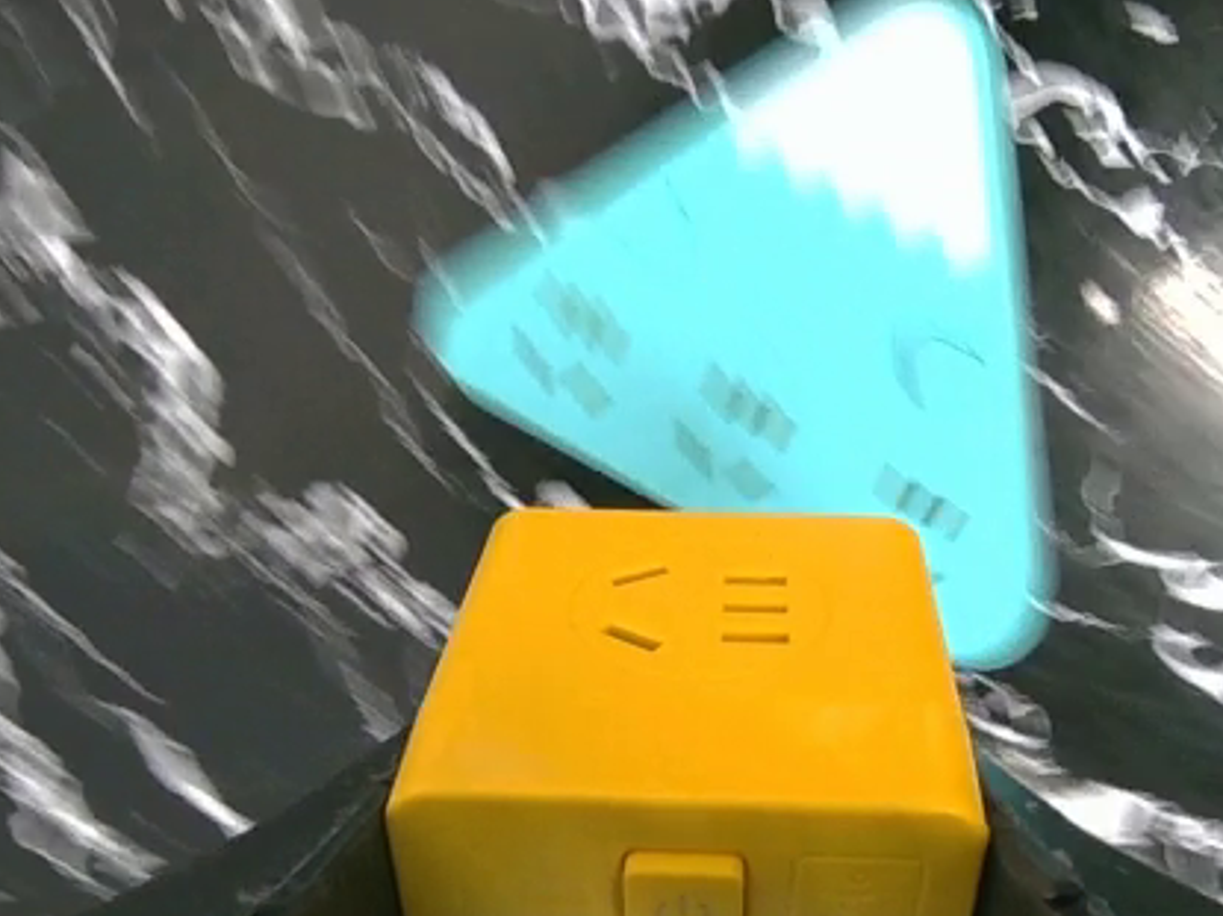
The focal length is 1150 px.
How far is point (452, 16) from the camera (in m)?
0.284
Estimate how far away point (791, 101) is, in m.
0.229
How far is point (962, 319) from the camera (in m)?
0.234
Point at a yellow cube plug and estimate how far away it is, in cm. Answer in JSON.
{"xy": [685, 811], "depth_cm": 10.8}
